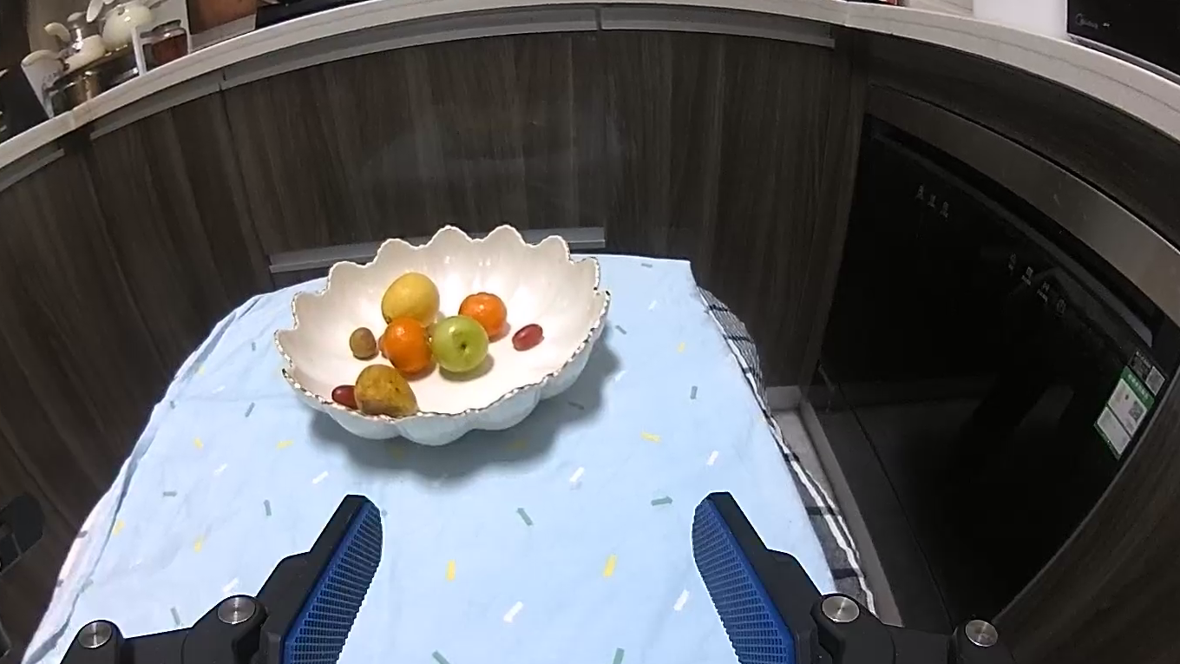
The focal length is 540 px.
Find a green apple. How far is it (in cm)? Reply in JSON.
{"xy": [458, 338], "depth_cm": 43.0}
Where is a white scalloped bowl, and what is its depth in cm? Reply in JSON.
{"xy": [545, 287], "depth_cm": 51.0}
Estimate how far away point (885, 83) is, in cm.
55.1
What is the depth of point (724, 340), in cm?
45.7
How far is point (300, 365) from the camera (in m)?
0.410
